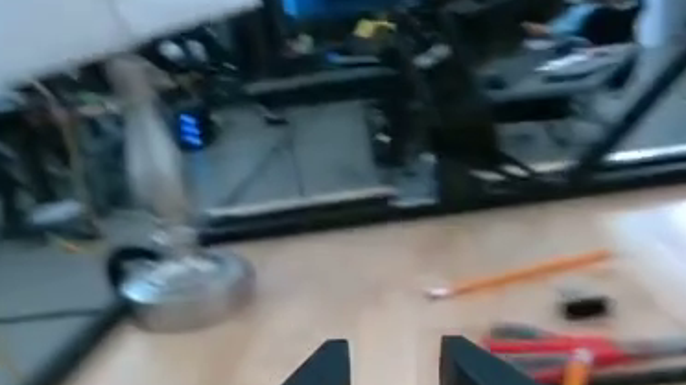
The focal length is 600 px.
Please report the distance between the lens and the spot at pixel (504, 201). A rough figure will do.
approximately 738 mm

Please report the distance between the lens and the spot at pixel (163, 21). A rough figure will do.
approximately 440 mm

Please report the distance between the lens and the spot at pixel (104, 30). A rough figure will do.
approximately 426 mm

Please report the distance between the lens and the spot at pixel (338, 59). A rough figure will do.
approximately 1429 mm

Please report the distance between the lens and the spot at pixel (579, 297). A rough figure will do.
approximately 489 mm

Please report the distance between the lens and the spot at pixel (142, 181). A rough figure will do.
approximately 566 mm

